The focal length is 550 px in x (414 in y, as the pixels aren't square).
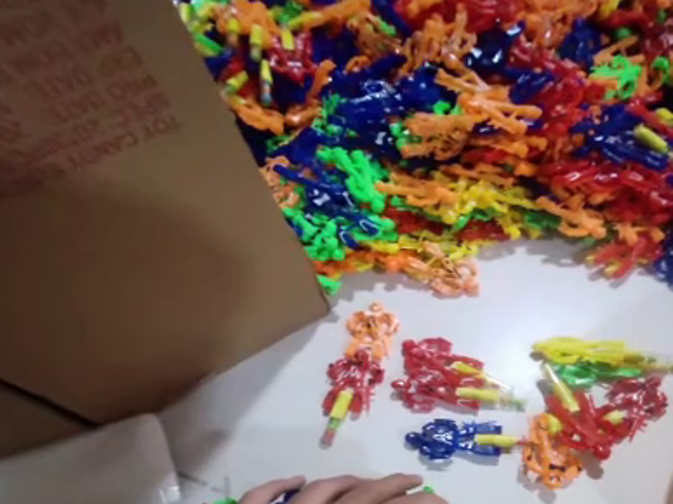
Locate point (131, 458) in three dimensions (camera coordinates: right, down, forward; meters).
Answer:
(-0.171, 0.220, 0.439)

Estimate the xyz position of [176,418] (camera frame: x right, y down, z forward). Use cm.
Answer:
(-15.0, 19.9, 49.9)

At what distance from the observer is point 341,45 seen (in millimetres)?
785

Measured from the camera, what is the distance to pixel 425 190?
0.58 metres

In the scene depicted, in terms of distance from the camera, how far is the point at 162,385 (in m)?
0.49

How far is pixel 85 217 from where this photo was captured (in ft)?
1.27

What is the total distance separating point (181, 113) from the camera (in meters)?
0.39

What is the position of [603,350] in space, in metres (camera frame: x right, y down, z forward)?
(0.234, 0.106, 0.448)

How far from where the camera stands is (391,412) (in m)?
0.45

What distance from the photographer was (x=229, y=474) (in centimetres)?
43.6

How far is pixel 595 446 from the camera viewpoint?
0.36 m

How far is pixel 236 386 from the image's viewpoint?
1.685 feet
